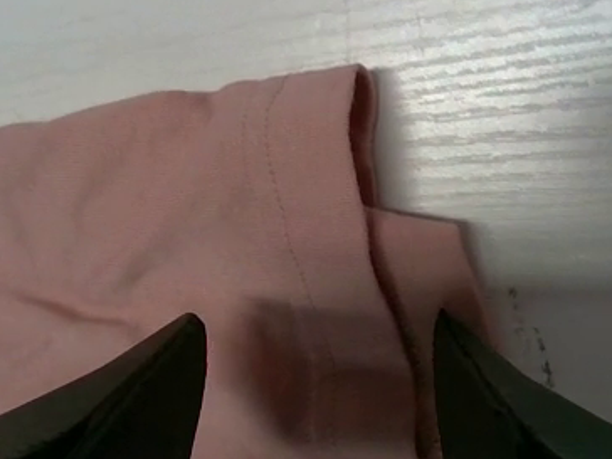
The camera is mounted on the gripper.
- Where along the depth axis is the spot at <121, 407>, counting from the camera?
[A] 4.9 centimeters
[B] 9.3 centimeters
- B
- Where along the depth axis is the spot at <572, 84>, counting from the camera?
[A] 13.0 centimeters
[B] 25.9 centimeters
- A
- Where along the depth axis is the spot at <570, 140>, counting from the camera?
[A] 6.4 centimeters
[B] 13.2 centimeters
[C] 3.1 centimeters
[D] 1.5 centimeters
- B
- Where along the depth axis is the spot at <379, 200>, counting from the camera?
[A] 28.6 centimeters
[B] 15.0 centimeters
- B
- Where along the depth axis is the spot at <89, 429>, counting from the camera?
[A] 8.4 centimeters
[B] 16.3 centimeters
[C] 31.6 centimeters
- A
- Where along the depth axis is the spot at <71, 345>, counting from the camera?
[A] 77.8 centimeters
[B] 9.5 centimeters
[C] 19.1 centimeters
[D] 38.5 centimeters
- C
